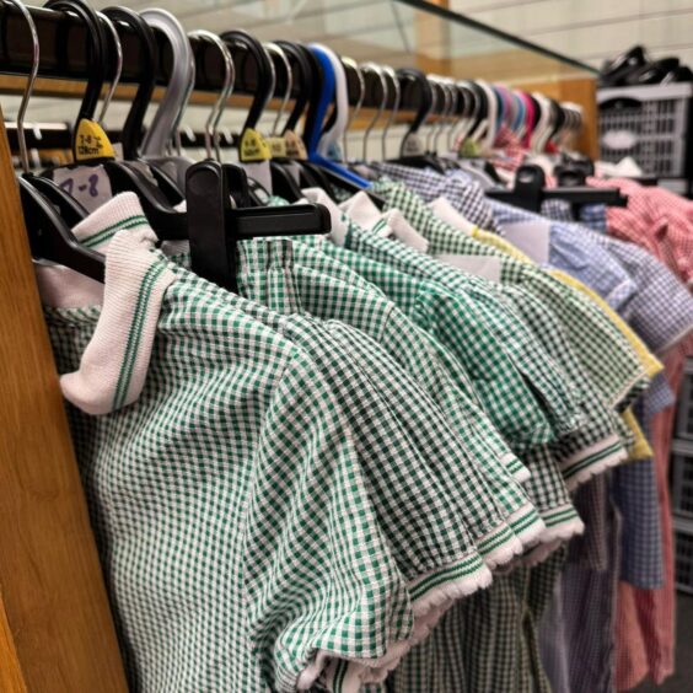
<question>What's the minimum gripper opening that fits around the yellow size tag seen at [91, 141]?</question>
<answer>26 millimetres</answer>
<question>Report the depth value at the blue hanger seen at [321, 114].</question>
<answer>874 millimetres</answer>
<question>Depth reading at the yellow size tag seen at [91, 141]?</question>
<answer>658 millimetres</answer>
